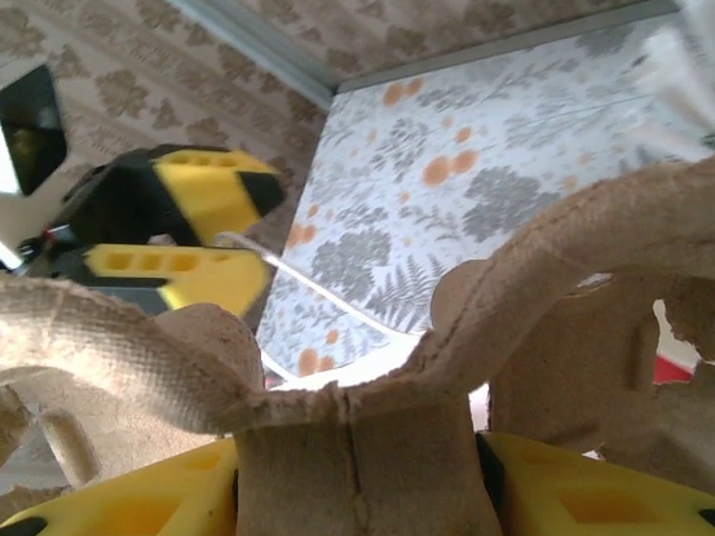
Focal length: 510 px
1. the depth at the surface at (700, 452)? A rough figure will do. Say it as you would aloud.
four inches
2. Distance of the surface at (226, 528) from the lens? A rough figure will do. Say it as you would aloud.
three inches
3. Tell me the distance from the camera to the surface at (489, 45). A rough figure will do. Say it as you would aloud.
twenty-five inches
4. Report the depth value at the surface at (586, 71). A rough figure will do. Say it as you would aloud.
twenty inches
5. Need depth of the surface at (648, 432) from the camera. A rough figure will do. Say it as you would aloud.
four inches
